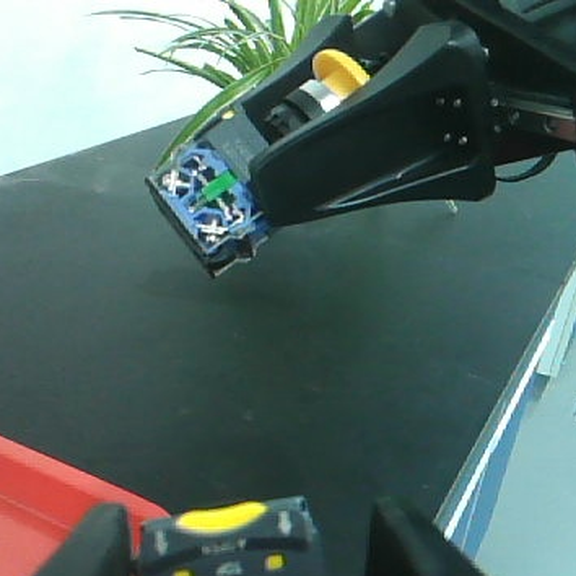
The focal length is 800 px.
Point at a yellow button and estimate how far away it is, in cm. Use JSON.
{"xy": [228, 519], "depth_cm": 12.4}
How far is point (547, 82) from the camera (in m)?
0.23
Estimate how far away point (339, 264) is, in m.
0.94
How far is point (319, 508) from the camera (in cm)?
56.9
